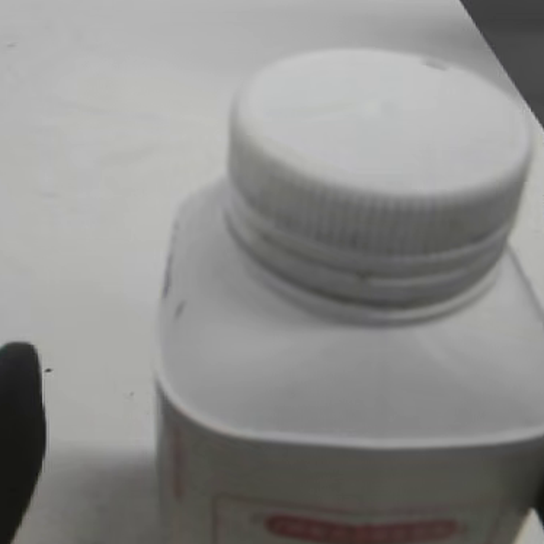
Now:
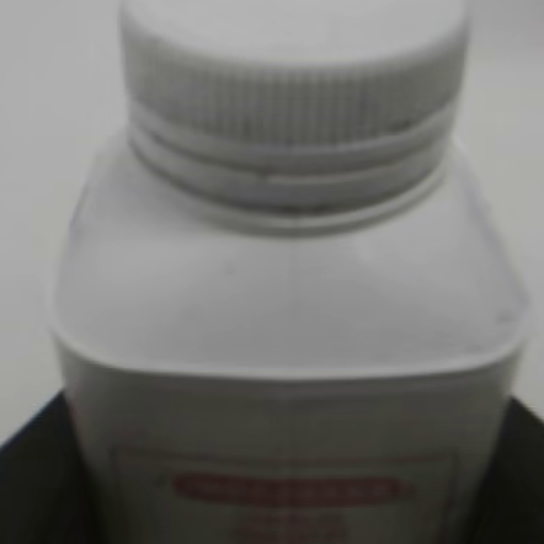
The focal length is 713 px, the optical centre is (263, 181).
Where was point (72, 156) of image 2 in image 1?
out of view
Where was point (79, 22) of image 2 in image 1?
out of view
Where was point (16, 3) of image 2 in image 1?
out of view
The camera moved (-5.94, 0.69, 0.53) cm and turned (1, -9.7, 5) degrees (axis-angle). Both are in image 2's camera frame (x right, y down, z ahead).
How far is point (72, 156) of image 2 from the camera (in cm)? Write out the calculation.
In image 1: out of view, so can't triangulate
Estimated depth ≈ 29.3 cm
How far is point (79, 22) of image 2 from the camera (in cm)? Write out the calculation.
In image 1: out of view, so can't triangulate
Estimated depth ≈ 40.9 cm
